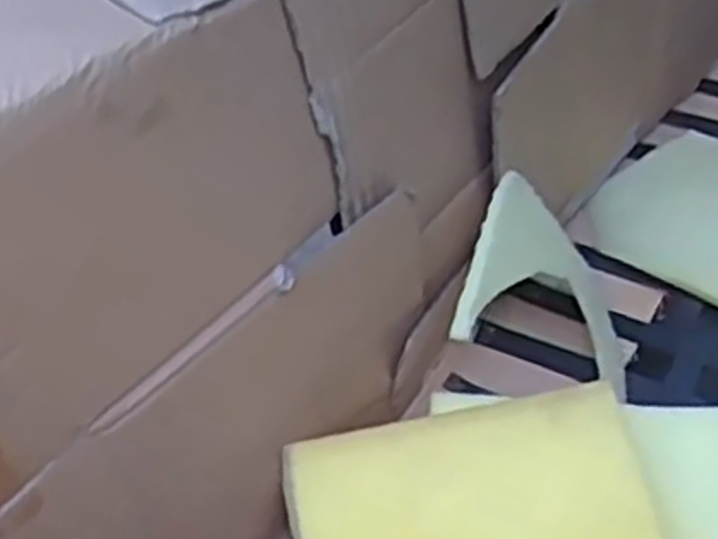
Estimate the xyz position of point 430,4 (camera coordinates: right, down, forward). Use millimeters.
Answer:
(52, -199, 816)

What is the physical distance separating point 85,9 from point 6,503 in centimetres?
30.4

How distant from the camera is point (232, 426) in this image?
75.9 centimetres

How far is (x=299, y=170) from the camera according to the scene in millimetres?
757

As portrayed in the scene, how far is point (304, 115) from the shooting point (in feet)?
2.385

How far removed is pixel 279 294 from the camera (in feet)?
2.475

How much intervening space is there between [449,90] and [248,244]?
208 millimetres

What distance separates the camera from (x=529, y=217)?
0.956 m

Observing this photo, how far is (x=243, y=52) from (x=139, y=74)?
0.087m

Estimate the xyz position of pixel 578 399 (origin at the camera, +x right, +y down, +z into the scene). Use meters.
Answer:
(0.179, 0.108, 0.856)

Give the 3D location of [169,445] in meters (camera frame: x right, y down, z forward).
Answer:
(-0.137, 0.127, 0.726)

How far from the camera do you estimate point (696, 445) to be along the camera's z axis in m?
0.877

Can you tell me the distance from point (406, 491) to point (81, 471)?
0.927 feet

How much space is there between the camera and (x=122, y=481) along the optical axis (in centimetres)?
71.4

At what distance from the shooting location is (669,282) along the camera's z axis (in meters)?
1.085

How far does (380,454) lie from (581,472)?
0.168 metres

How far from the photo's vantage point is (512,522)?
86.5cm
